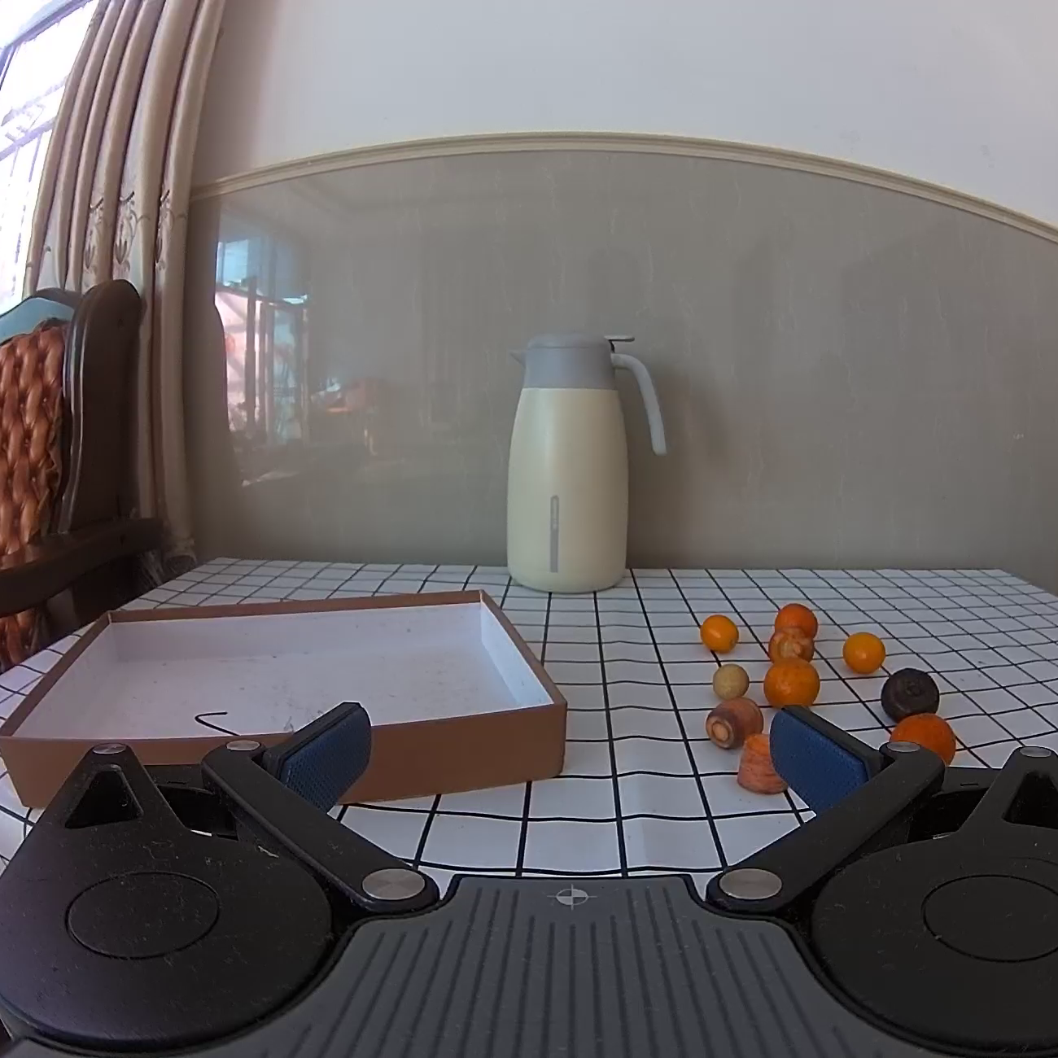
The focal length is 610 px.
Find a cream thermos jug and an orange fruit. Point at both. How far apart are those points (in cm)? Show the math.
Cream thermos jug: at (566, 526), depth ~ 63.3 cm
Orange fruit: at (792, 681), depth ~ 39.0 cm
Gap across the image ~ 19.5 cm
Depth gap = 63.3 - 39.0 = 24.3 cm
Total distance = sqrt(gap across the image**2 + depth gap**2) = sqrt(19.5**2 + 24.3**2) = 31.2 cm
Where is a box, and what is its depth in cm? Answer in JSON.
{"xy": [177, 696], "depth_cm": 37.1}
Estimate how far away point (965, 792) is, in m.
0.079
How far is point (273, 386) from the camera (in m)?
0.743
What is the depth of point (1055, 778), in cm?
7.0
